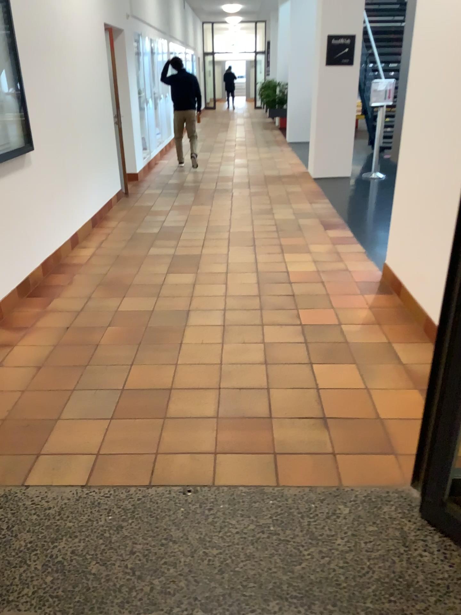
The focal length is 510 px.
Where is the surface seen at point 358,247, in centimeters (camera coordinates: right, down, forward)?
(120, -50, 477)

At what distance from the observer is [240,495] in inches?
77.2

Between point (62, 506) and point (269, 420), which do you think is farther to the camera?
point (269, 420)

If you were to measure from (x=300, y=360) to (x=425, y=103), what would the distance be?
1796mm

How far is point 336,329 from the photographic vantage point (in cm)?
323

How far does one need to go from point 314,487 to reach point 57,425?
119 cm

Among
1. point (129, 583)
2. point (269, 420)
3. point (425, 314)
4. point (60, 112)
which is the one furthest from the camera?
point (60, 112)

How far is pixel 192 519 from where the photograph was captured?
6.07 ft

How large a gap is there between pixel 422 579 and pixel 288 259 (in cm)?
310

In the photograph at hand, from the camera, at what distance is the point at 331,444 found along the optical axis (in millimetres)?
2201

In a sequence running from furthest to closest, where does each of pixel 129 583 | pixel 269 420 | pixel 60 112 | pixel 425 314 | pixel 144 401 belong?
pixel 60 112, pixel 425 314, pixel 144 401, pixel 269 420, pixel 129 583

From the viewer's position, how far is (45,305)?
365 centimetres

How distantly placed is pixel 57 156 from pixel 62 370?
2.41 metres

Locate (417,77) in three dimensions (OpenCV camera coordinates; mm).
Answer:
(1227, -1458, 3318)

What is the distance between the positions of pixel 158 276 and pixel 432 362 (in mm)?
2726

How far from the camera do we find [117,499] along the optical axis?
1929 millimetres

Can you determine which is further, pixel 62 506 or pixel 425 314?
pixel 425 314

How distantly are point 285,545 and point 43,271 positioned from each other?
128 inches

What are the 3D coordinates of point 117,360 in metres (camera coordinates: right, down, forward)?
(-0.64, 0.34, 2.91)

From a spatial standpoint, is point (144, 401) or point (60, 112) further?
point (60, 112)

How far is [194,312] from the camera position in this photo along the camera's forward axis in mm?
3484

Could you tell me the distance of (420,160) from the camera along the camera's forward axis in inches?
128

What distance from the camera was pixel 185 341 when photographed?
3.09 metres
